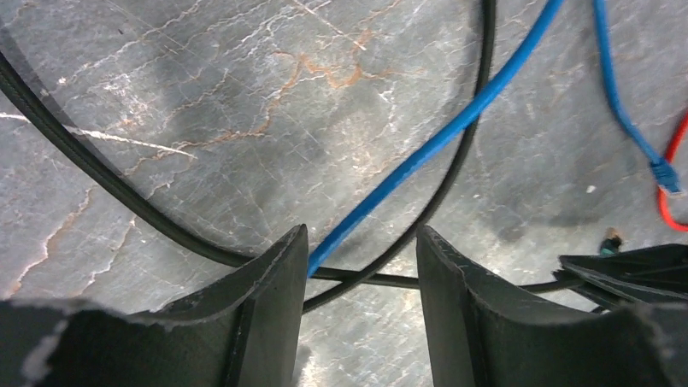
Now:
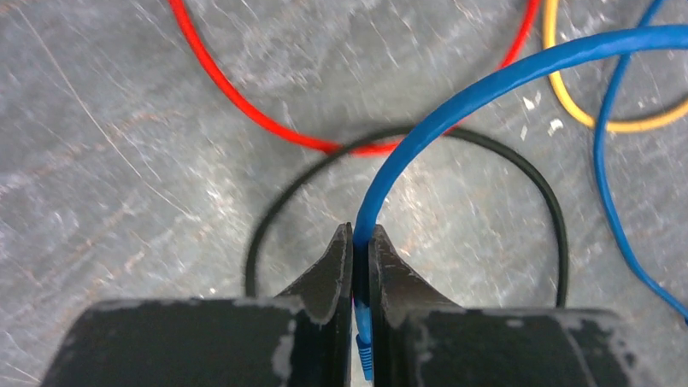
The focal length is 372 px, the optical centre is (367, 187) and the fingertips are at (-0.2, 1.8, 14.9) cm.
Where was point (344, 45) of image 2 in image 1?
out of view
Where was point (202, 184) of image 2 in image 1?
out of view
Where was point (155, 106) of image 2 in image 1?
out of view
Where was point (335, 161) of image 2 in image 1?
out of view
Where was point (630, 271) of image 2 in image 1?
[607, 104]
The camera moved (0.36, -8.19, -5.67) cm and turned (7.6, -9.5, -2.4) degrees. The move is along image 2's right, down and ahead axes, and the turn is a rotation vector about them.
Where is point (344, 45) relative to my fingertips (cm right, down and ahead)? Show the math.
In image 1: out of view, so can't triangulate
Estimated depth ≈ 18.8 cm
Right of the camera = (x - centre x) * depth / focal length = (344 - 367) * 18.8 / 372 = -1.2 cm
Down from the camera = (y - centre y) * depth / focal length = (45 - 187) * 18.8 / 372 = -7.2 cm
From the fingertips = (right, down, depth) - fingertips = (-1.2, -7.2, 18.8) - (-0.2, 1.8, 14.9) = (-1.0, -9.0, 3.9) cm
If I closed now, would that point be between the fingertips? no
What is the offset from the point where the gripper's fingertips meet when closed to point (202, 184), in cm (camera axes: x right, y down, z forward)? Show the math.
In image 1: out of view, so can't triangulate
Estimated depth ≈ 19.1 cm
Right of the camera = (x - centre x) * depth / focal length = (202 - 367) * 19.1 / 372 = -8.5 cm
Down from the camera = (y - centre y) * depth / focal length = (184 - 187) * 19.1 / 372 = -0.2 cm
From the fingertips = (right, down, depth) - fingertips = (-8.5, -0.2, 19.1) - (-0.2, 1.8, 14.9) = (-8.3, -2.0, 4.2) cm
If I closed now, would that point be between the fingertips? no
